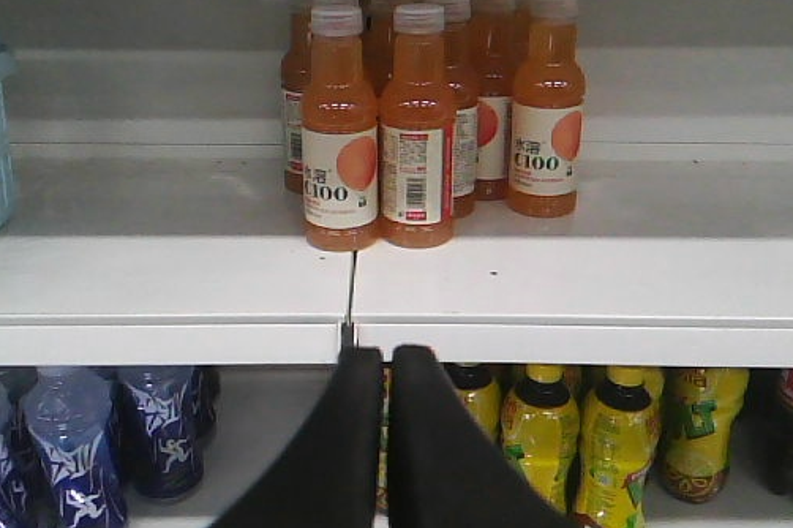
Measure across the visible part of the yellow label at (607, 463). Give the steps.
True size ≈ 5.5 cm
Edge pixels: (581, 460), (647, 468)
Size in pixels = √((647 - 581)² + (468 - 460)²) = 66 px
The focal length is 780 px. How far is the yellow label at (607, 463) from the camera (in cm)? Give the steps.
Depth = focal length × true size / size in pixels = 780 × 5.5 / 66 = 65.0 cm
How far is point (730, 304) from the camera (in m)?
0.58
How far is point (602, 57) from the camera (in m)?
0.84
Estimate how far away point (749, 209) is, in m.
0.74
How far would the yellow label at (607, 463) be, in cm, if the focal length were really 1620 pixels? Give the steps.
Depth = focal length × true size / size in pixels = 1620 × 5.5 / 66 = 135.0 cm
